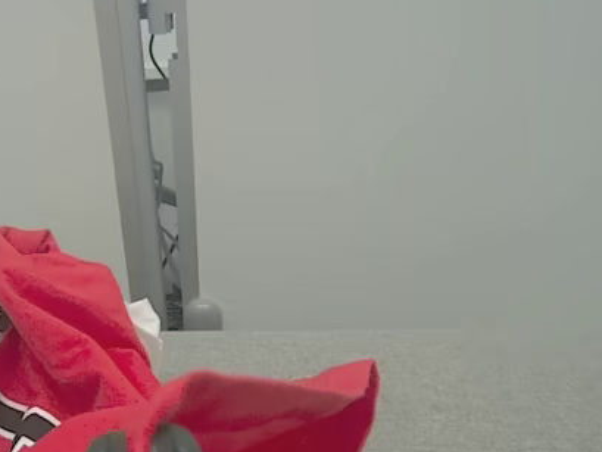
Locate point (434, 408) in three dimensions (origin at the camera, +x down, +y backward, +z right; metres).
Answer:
(0.083, -0.345, 0.060)

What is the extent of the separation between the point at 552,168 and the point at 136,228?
359 mm

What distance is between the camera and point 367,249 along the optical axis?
2.326ft

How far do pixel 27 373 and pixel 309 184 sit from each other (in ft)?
1.461

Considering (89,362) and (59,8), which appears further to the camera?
(59,8)

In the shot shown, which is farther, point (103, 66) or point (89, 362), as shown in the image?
point (103, 66)

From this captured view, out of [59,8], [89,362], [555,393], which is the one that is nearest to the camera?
[89,362]

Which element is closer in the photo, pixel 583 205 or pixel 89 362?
pixel 89 362

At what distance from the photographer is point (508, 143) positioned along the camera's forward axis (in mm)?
682

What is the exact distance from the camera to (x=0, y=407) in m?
0.253

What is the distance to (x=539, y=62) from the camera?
659 mm

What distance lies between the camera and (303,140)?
0.669 meters

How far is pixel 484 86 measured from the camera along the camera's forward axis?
662 millimetres

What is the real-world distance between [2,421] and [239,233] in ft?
1.489

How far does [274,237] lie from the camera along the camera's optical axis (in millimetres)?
700

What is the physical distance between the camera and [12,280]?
26.7 cm

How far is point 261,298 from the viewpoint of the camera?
724 mm

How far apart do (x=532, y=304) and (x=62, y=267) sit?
0.547 meters

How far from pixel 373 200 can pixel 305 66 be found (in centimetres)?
13.1

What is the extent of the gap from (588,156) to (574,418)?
38.7 cm

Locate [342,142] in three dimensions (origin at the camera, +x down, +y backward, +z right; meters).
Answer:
(-0.069, -0.672, 0.030)

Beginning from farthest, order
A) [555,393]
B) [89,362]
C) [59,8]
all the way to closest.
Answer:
1. [59,8]
2. [555,393]
3. [89,362]

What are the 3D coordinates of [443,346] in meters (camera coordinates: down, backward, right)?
(0.064, -0.409, 0.074)
